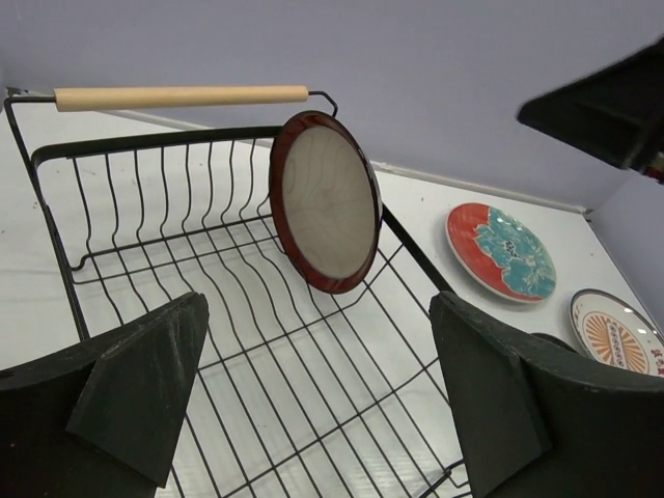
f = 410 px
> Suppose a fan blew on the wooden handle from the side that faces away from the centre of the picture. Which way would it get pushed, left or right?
right
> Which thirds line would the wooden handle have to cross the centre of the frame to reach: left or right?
right
